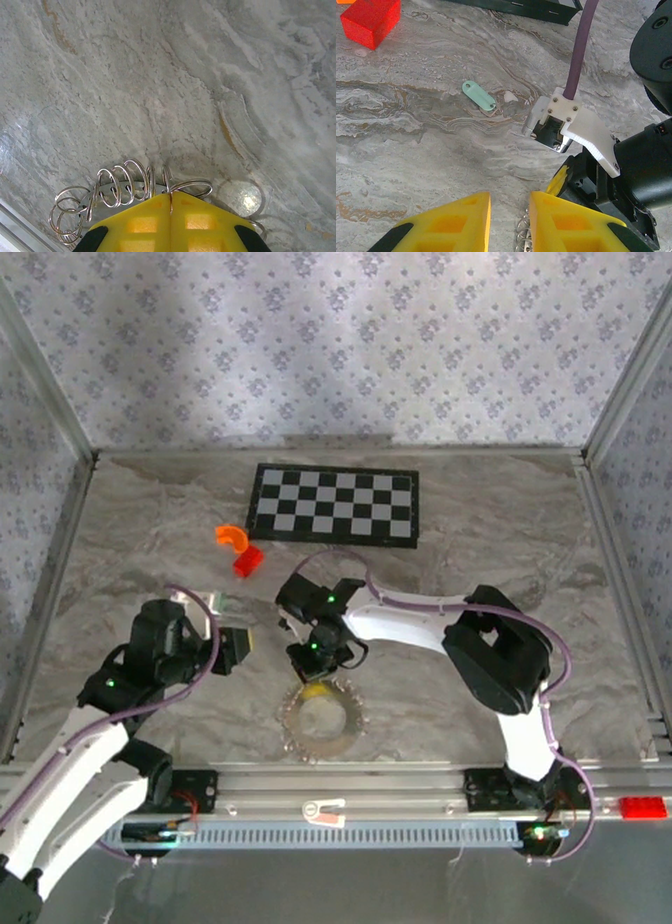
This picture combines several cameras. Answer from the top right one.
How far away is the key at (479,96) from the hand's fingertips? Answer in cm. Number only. 18.6
